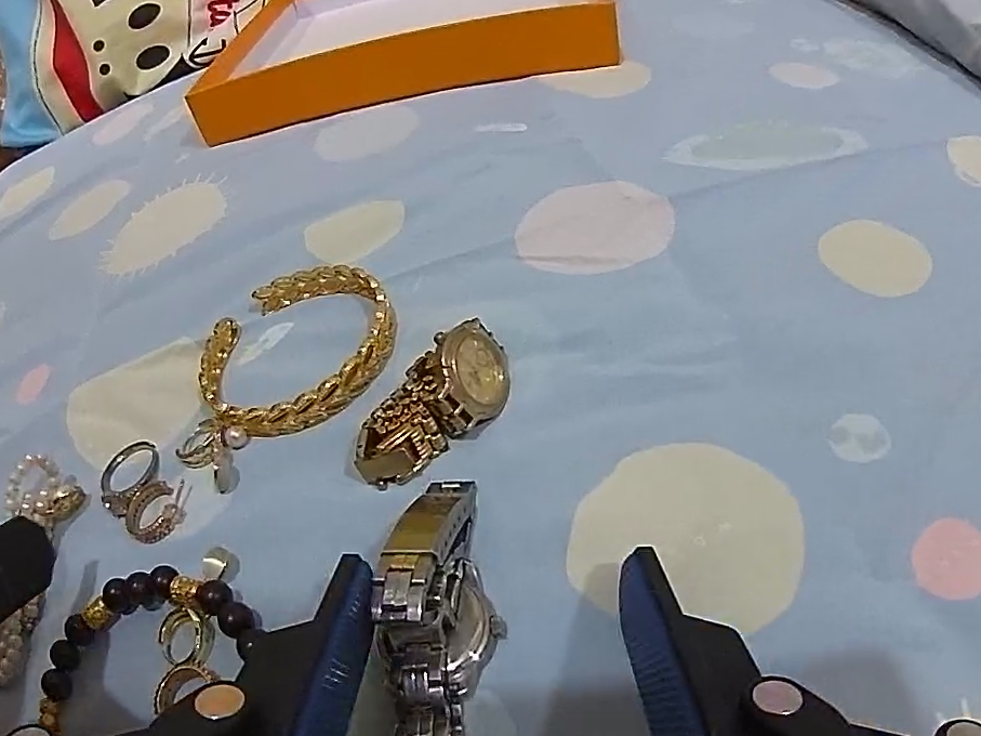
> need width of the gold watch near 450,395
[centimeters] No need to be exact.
Roughly 2cm.
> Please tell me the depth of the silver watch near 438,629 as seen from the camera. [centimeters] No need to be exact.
Roughly 12cm.
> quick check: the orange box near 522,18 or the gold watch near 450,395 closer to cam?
The gold watch.
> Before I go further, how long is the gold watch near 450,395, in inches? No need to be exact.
Roughly 2in.
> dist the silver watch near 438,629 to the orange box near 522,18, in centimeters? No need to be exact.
Roughly 25cm.
